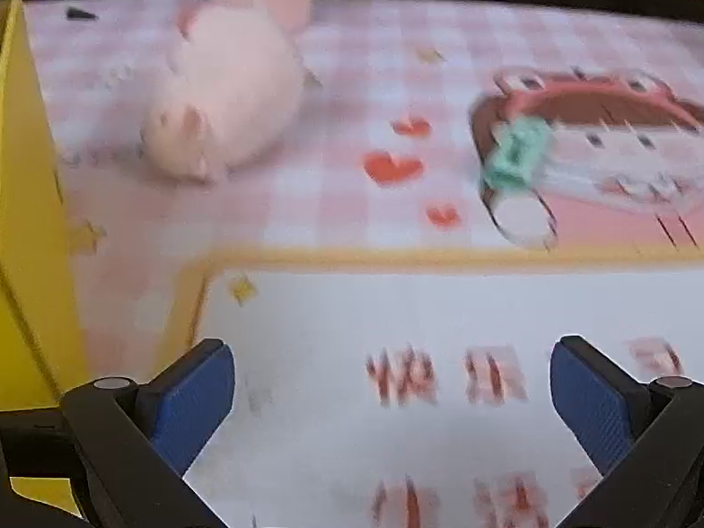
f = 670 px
**Question:** To move the pale pink plush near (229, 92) closer to the middle of the picture, which way would it have to go, left or right?
**Answer:** Right.

**Question:** Is the right half of the image free of the pale pink plush?
**Answer:** Yes.

